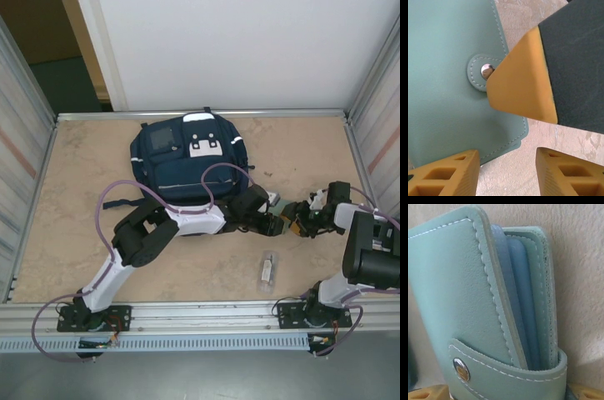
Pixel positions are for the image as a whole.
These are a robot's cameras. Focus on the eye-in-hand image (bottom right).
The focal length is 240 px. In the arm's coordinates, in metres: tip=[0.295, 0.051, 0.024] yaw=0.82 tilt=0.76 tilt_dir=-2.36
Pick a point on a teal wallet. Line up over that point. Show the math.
Teal wallet: at (446, 293)
Spot straight below the gripper: (506, 394)
Error right in the picture ≈ -0.018 m
Error up in the picture ≈ 0.042 m
Picture right, in the arm's axes = (cos(yaw), sin(yaw)) = (cos(0.82), sin(0.82)) = (0.682, 0.731)
Picture up, in the arm's axes = (-sin(yaw), cos(yaw)) = (-0.731, 0.682)
Move = error right × picture right + error up × picture up = -0.018 × (0.682, 0.731) + 0.042 × (-0.731, 0.682) = (-0.043, 0.015) m
New position = tip + move = (0.295, 0.051) + (-0.043, 0.015) = (0.252, 0.066) m
Distance to move = √((-0.043)² + 0.015²) = 0.046 m
Lined up before moving (within 0.02 m)? 0.046 ≥ 0.02, so no
